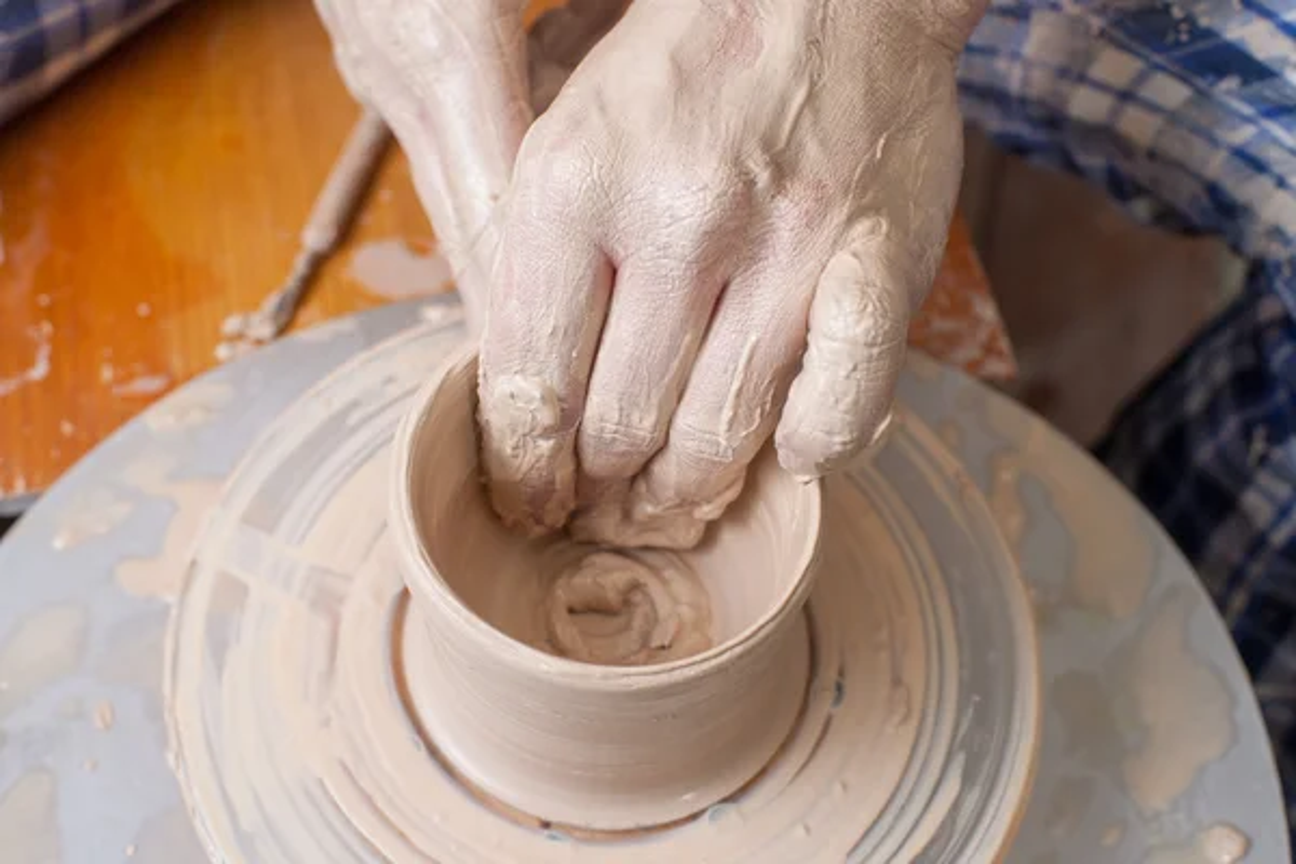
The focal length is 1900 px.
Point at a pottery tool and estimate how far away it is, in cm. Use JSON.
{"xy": [314, 236], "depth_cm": 55.9}
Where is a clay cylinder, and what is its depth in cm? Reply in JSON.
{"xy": [569, 700], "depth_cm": 35.9}
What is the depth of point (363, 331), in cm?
52.4
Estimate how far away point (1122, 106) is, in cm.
55.5
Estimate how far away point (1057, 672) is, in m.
0.460
